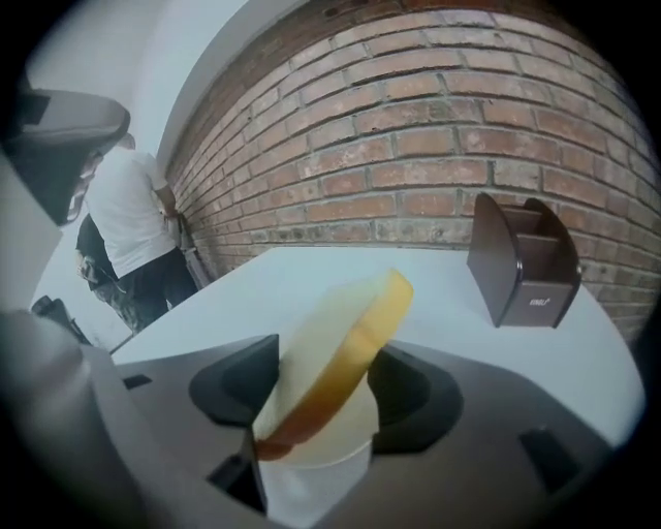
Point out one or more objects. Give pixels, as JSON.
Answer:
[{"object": "plate", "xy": [324, 446]}]

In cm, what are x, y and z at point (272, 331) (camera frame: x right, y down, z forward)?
(-7.5, 8.8, 19.0)

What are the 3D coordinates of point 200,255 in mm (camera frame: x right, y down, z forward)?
(-1001, -70, 1020)

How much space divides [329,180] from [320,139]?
0.095m

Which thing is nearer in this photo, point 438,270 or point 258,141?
point 438,270

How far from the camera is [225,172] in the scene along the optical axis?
1.565 feet

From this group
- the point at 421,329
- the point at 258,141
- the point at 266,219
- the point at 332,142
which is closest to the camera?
the point at 421,329

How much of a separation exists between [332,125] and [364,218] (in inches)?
8.61

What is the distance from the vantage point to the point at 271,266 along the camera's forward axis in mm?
379

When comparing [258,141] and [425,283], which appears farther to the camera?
[258,141]

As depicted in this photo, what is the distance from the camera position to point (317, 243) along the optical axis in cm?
43.9

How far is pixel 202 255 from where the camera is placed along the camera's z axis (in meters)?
0.991

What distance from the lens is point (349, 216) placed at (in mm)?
357

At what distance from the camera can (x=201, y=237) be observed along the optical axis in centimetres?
85.0

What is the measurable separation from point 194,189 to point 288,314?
0.940 meters

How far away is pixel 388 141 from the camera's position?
0.792 ft

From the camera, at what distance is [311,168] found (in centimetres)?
34.0

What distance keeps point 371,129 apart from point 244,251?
650 millimetres
